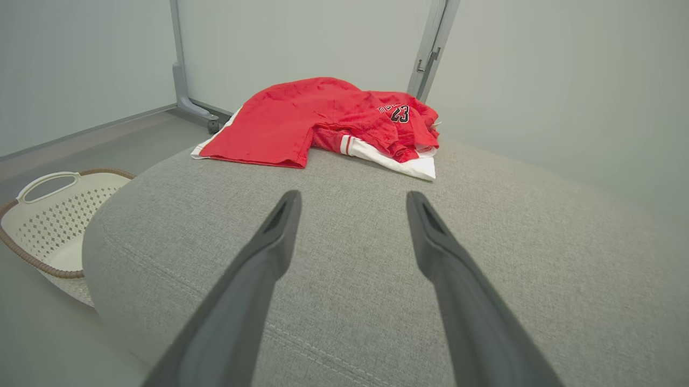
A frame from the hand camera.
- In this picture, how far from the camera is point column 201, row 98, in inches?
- 43.4 in
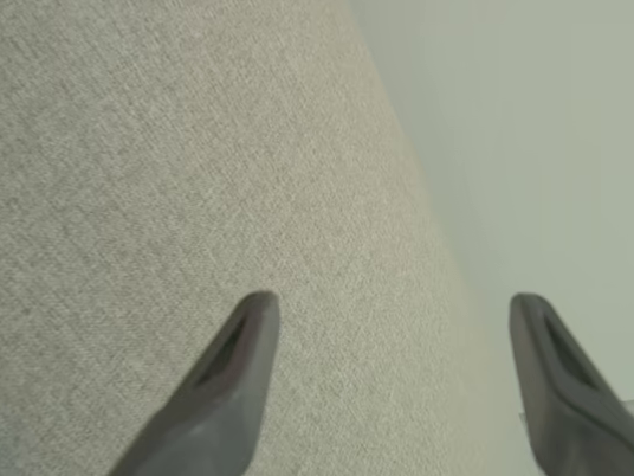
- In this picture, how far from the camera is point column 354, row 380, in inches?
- 10.1 in
